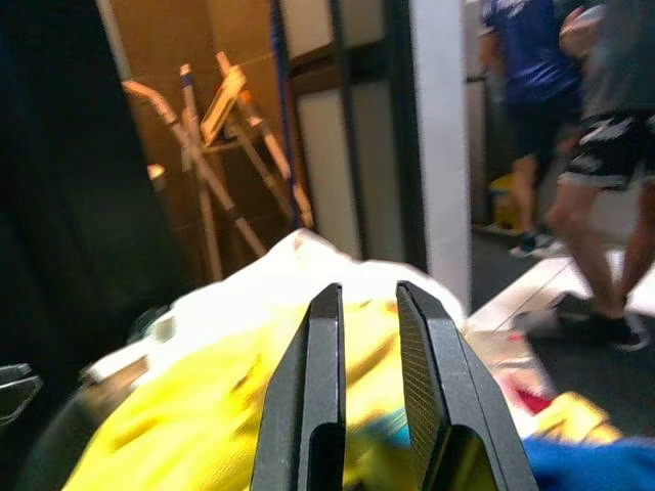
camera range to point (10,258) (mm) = 364
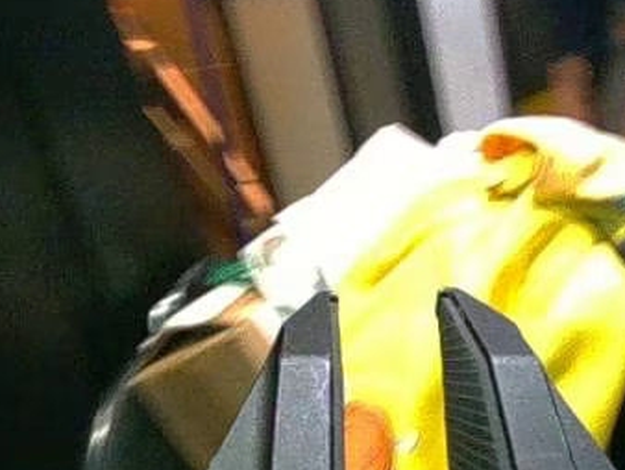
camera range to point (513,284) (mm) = 259
